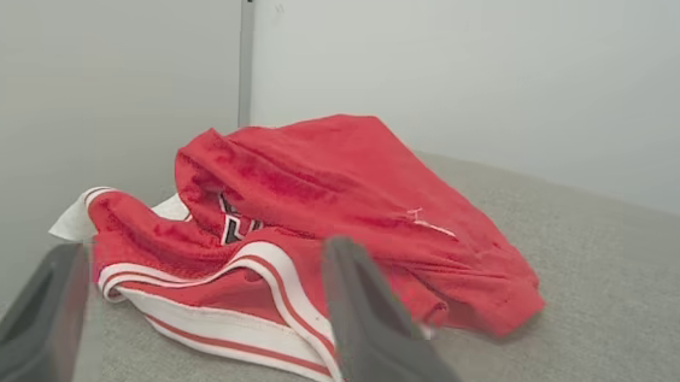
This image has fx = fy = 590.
Which is closest to the camera between the point at (570,137) and the point at (228,364)?
[1] the point at (570,137)
[2] the point at (228,364)
2
Please compute the straight-line distance between the point at (570,137) and the garment seen at (310,221).
[1] 270 mm
[2] 85 mm
[3] 479 mm
[4] 152 mm
3
Ranking the point at (541,117) and the garment seen at (310,221) by distance from the camera, which comes out farther?
[1] the garment seen at (310,221)
[2] the point at (541,117)
2
how about the point at (673,341), is it farther than 100 mm from the camera
[1] No
[2] Yes
2
How far does the camera sit from the point at (642,341)?
[1] 339 mm
[2] 569 mm
1
Let me check the distance from the point at (541,117) to the point at (673,341).
[1] 412 mm
[2] 596 mm
1
From where this photo was taken, how far away is the point at (288,141)?
[1] 358 mm
[2] 193 mm
1
depth of the point at (468,294)
[1] 2013 mm
[2] 594 mm
[3] 1094 mm
[4] 323 mm
4
